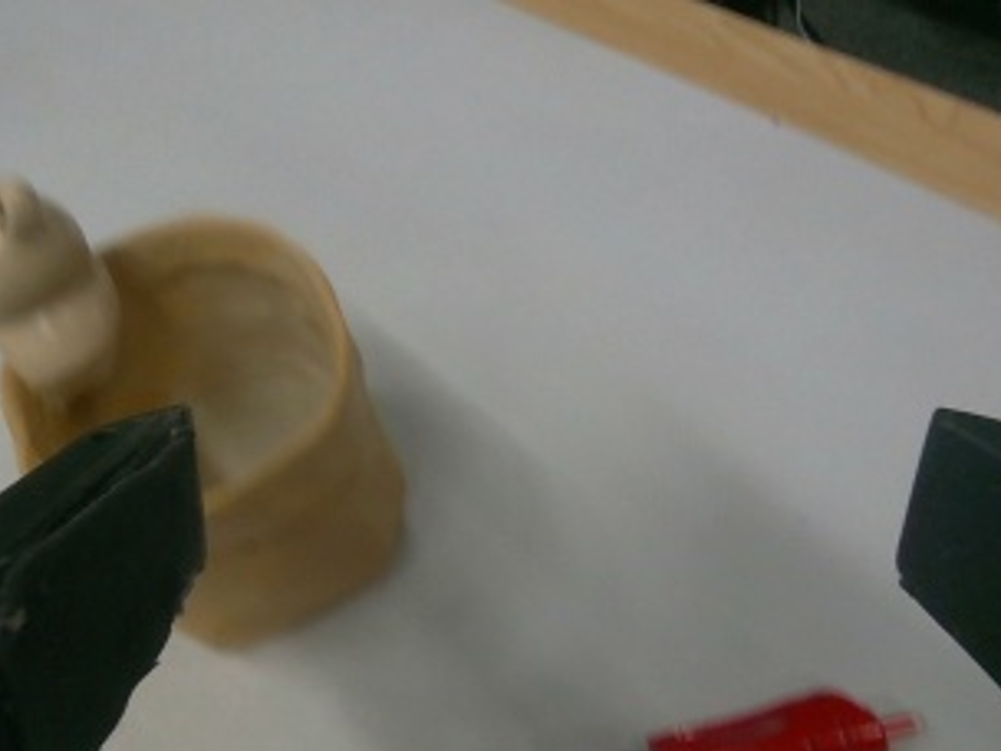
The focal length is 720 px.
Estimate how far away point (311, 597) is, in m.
0.168
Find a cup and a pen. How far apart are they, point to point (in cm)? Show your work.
Cup: at (274, 495), depth ≈ 12.7 cm
Pen: at (749, 742), depth ≈ 15.8 cm
Difference in the image plane ≈ 11.3 cm
Depth difference = 15.8 - 12.7 = 3.1 cm
Distance = sqrt(difference in the image plane^2 + depth difference^2) = sqrt(11.3^2 + 3.1^2) = 11.7 cm
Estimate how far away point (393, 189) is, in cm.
28.4
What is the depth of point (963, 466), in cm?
7.7
